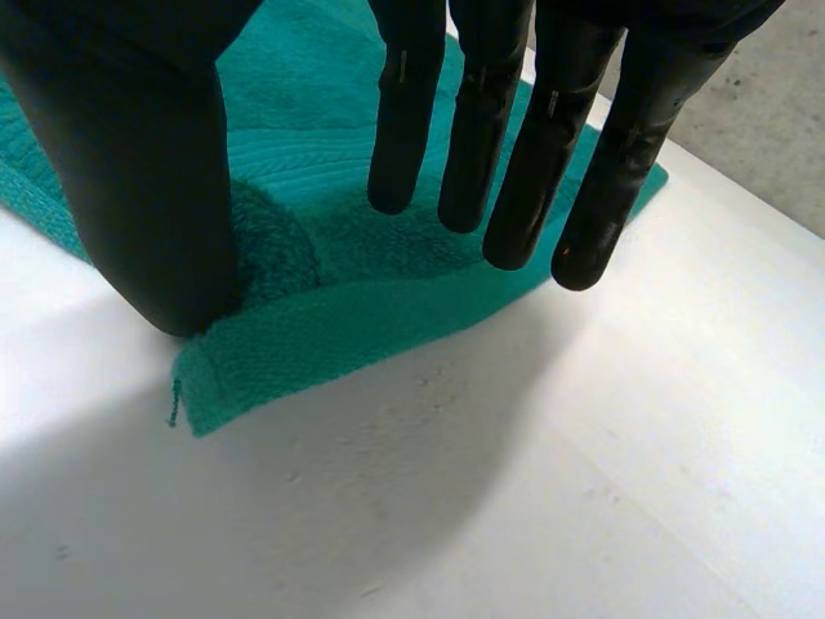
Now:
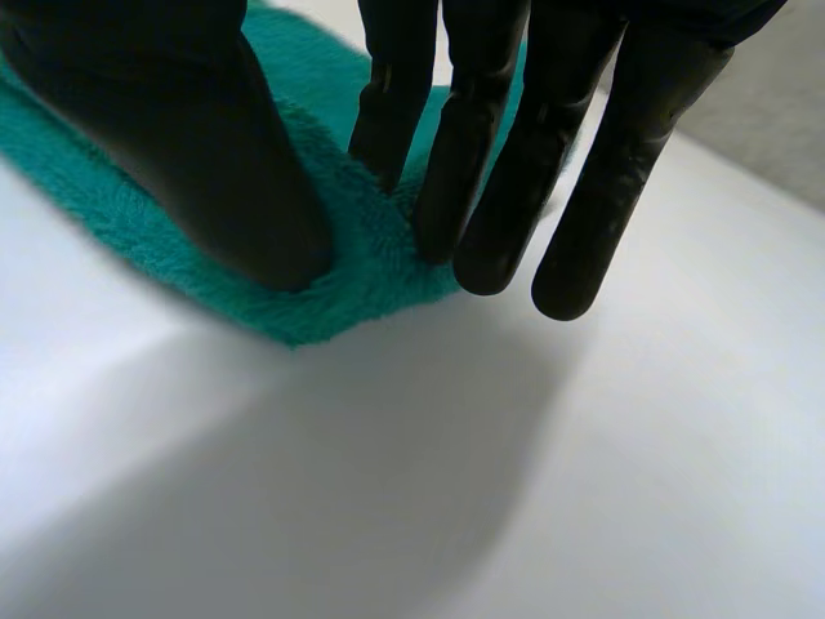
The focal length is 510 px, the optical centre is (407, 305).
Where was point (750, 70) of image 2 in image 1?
[767, 91]
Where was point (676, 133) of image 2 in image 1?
[686, 151]
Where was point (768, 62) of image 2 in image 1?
[787, 84]
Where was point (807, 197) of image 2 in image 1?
[816, 226]
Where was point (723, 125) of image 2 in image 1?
[735, 146]
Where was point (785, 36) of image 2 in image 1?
[806, 59]
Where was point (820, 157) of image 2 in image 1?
out of view
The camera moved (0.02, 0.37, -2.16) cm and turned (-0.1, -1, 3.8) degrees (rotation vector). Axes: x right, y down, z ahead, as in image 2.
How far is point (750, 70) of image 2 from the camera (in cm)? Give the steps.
Match in image 1: (767, 91)
Lens distortion: small
With the camera's turn undone = (767, 91) rotated by (0.1, 1, -3.8) degrees = (765, 63)
Shift in x = 765 - 750 = 15 px
Pixels from centre = 765 - 407 = 358 px
Depth = (focal length × move right - pixels from centre × move ahead) / shift = (510 × 0.02 - 358 × (-2.16)) / 15 = (10.2 - (-773.28)) / 15 = 783.48 / 15 = 52.2 cm
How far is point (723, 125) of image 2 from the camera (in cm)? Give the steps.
Match in image 1: (735, 146)
Lens distortion: small
With the camera's turn undone = (735, 146) rotated by (0.1, 1, -3.8) degrees = (736, 121)
Shift in x = 736 - 723 = 13 px
Pixels from centre = 736 - 407 = 329 px
Depth = (focal length × move right - pixels from centre × move ahead) / shift = (510 × 0.02 - 329 × (-2.16)) / 13 = (10.2 - (-710.64)) / 13 = 720.84 / 13 = 55.4 cm
